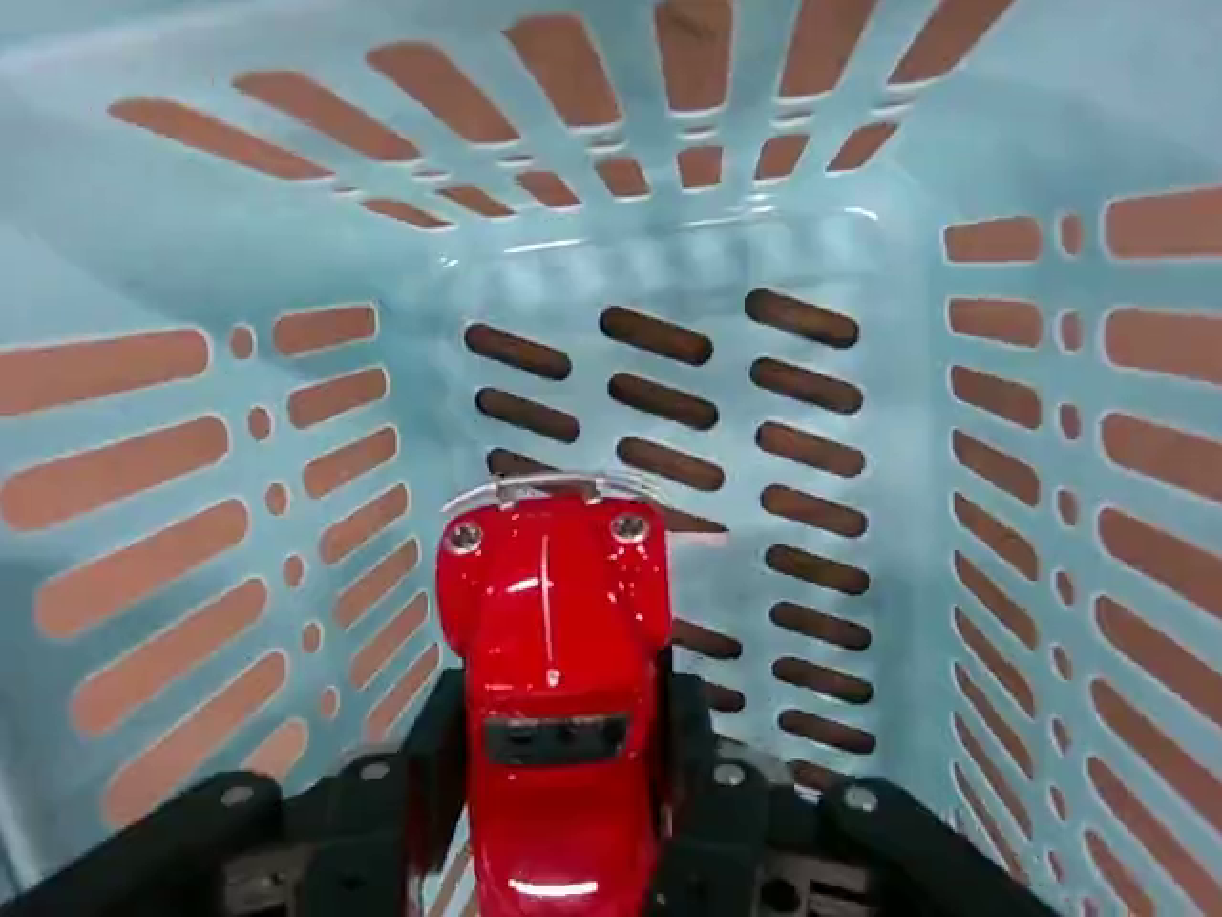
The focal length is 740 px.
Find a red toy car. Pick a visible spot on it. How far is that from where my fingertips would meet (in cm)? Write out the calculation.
Where the fingertips would meet: at (575, 709), depth ≈ 15.6 cm
Red toy car: at (556, 631), depth ≈ 13.0 cm
Ahead = object depth - fingertip depth = 13.0 - 15.6 = -2.6 cm
Right of the fingertips ≈ -0.2 cm
Down from the fingertips ≈ -2.2 cm
Total distance = sqrt(ahead^2 + right^2 + down^2) = sqrt((-2.6)^2 + (-0.2)^2 + (-2.2)^2) = 3.4 cm
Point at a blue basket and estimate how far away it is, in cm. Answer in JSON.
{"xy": [820, 287], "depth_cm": 23.3}
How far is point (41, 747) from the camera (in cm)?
11.9
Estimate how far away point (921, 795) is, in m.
0.274
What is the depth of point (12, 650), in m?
0.116
